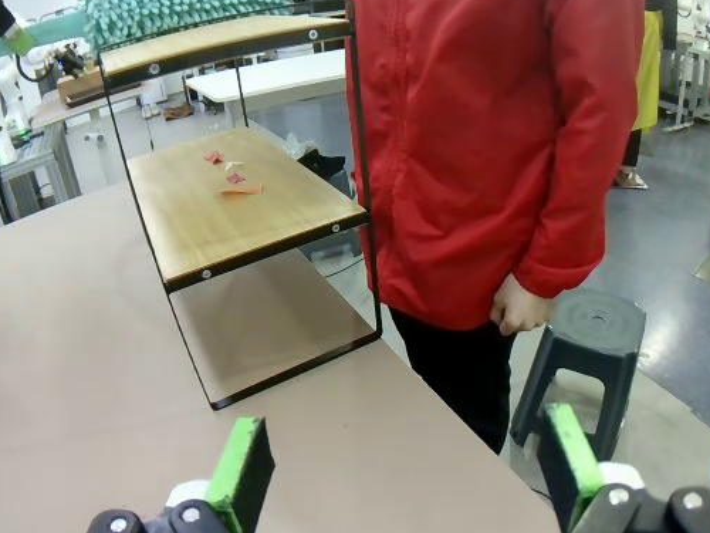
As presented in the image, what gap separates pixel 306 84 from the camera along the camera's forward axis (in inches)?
73.27

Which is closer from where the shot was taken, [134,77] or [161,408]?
[134,77]

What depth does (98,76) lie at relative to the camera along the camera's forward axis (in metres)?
2.154

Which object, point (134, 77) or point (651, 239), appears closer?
point (134, 77)

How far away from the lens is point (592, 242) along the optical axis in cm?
54.3

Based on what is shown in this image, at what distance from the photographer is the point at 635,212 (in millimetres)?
2367

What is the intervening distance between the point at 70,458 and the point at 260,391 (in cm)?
22.5

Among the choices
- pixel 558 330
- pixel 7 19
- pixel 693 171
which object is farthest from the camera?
pixel 693 171

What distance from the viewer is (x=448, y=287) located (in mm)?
660

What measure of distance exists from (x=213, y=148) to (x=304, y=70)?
152.9 centimetres

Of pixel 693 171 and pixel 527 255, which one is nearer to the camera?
pixel 527 255

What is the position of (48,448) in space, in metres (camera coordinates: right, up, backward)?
(-0.338, -0.196, -0.466)

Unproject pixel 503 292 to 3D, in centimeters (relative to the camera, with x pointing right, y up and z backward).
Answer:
(18.8, -3.2, -62.9)

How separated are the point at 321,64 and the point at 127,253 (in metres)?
1.643

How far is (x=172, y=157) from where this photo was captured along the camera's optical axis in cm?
70.4

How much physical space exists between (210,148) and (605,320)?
39.87 inches

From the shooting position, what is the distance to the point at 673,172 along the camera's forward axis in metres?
2.770

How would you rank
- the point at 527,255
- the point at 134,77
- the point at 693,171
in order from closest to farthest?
1. the point at 134,77
2. the point at 527,255
3. the point at 693,171

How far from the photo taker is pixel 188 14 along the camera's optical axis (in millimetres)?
556

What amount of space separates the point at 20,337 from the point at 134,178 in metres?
0.295

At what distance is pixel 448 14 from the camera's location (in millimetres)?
499

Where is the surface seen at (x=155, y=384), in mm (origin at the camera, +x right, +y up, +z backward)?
(-230, -133, -546)

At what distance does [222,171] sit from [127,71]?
30.4cm
